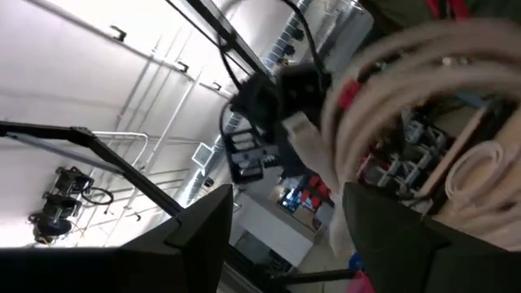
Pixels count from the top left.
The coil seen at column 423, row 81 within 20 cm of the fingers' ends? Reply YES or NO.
YES

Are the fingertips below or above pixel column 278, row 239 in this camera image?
above

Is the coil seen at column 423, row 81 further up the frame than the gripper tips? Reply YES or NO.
YES

